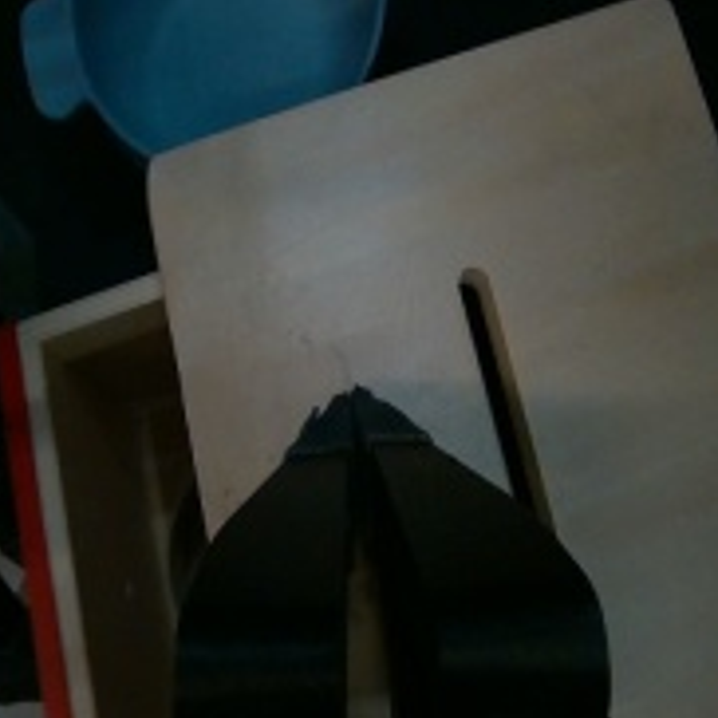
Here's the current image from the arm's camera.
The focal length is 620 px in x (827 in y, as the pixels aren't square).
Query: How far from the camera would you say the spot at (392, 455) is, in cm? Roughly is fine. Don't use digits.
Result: Eleven centimetres.
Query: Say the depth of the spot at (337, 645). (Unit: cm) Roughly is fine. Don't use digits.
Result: Seven centimetres.
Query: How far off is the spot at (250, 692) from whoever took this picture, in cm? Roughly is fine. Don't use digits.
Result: Seven centimetres.
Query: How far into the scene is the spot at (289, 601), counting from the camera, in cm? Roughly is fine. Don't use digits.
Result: Eight centimetres.
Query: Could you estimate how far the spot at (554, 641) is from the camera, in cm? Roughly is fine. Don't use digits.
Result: Seven centimetres.
